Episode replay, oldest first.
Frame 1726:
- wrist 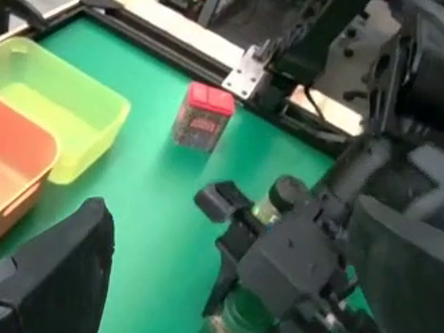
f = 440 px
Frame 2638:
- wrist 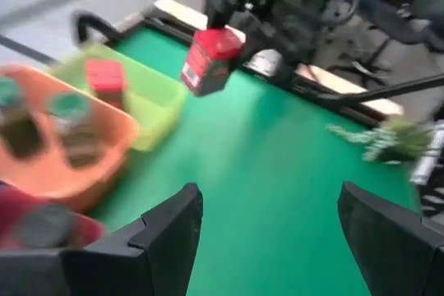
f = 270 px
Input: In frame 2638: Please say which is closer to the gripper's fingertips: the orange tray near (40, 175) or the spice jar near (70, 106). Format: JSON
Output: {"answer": "spice jar"}
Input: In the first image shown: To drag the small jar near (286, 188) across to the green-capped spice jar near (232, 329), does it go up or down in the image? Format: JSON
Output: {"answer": "down"}
